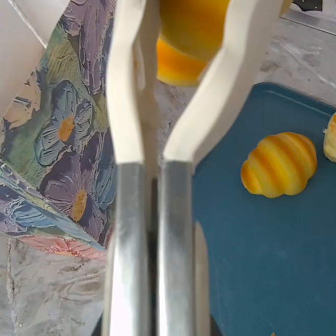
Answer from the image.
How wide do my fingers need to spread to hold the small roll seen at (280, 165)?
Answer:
about 0.084 m
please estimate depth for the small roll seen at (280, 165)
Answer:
about 0.384 m
